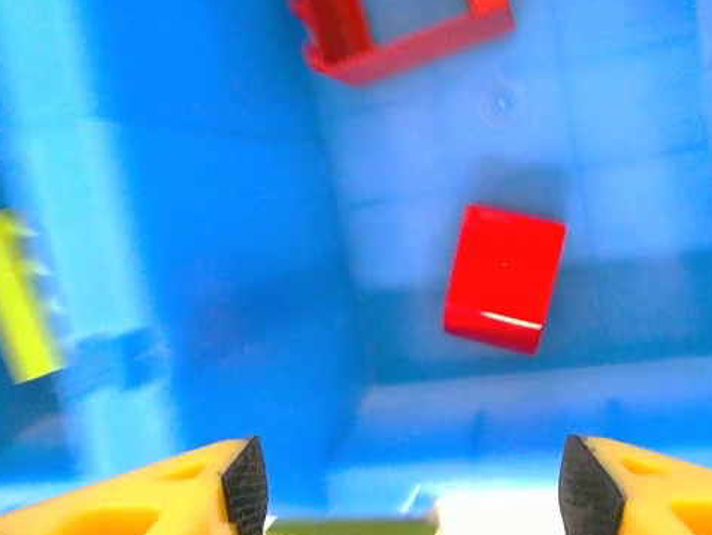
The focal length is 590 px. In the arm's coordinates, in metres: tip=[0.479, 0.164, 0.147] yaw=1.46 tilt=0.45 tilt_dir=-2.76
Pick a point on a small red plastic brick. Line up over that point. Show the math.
Small red plastic brick: at (505, 280)
Where the gripper would land: (480, 337)
Offset right in the picture ≈ 0.008 m
Offset up in the picture ≈ 0.019 m
Picture right, in the arm's axes = (cos(yaw), sin(yaw)) = (cos(1.46), sin(1.46)) = (0.111, 0.994)
Picture up, in the arm's axes = (-sin(yaw), cos(yaw)) = (-0.994, 0.111)
Move = offset right × picture right + offset up × picture up = 0.008 × (0.111, 0.994) + 0.019 × (-0.994, 0.111) = (-0.018, 0.010) m
Target = tip + move = (0.479, 0.164) + (-0.018, 0.010) = (0.461, 0.174) m
Length of the move = √((-0.018)² + 0.010²) = 0.021 m
Lined up already (within 0.02 m)? 0.021 ≥ 0.02, so no
